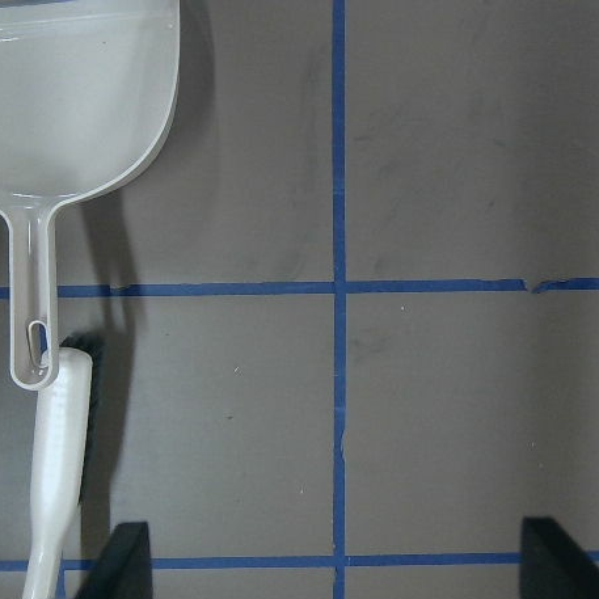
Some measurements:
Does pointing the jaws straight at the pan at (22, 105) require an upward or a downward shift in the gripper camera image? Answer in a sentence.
Seen from the hand camera, aiming at the pan at (22, 105) calls for a shift up.
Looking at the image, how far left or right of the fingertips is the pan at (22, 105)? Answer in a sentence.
To line the gripper up with the pan at (22, 105), it needs to move 22.5 centimeters to the left.
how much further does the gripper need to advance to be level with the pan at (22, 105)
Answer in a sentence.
For the fingertips to be even with the pan at (22, 105), the arm must advance 33.8 centimeters.
